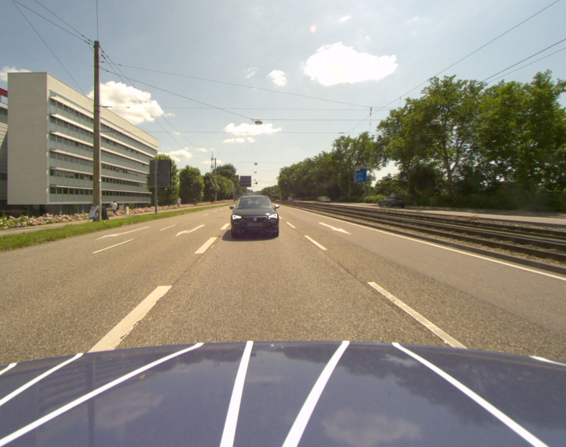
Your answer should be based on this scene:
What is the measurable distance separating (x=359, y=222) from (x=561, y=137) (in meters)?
24.1

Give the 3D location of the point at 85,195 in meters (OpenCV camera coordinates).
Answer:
(-44.95, -6.33, 58.95)

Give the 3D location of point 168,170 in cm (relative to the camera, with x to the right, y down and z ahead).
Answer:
(-1144, -521, 2643)

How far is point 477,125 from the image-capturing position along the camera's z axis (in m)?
31.9

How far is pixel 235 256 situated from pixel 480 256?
20.3 feet

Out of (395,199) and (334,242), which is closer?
(334,242)

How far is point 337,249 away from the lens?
893 centimetres

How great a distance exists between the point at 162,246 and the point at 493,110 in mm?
32196

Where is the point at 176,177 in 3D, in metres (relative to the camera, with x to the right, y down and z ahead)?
(-15.98, -6.71, 39.93)

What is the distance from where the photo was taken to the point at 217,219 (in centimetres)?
2128

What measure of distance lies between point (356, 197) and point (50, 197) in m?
64.1

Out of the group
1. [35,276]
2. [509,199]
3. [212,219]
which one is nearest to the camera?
[35,276]

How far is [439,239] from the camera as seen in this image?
1137 cm

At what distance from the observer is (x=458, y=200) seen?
3632 centimetres

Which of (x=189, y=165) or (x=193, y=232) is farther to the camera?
(x=189, y=165)

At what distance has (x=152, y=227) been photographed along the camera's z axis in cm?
1629

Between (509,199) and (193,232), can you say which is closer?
(193,232)

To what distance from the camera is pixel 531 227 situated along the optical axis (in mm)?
14542

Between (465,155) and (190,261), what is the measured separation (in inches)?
1600

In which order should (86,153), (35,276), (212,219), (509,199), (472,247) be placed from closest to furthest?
(35,276), (472,247), (212,219), (509,199), (86,153)

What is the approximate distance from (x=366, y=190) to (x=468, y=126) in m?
41.0

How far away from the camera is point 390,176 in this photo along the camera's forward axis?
69.7m

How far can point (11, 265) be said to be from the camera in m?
7.10
